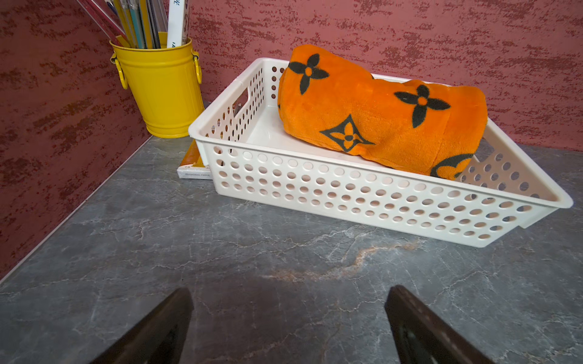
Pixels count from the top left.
point <472, 90>-to-point <193, 112> depth gap	8 centimetres.
measured depth of point <343, 231>	23 centimetres.
range to point <420, 128>	24 centimetres.
point <151, 149> depth value	30 centimetres.
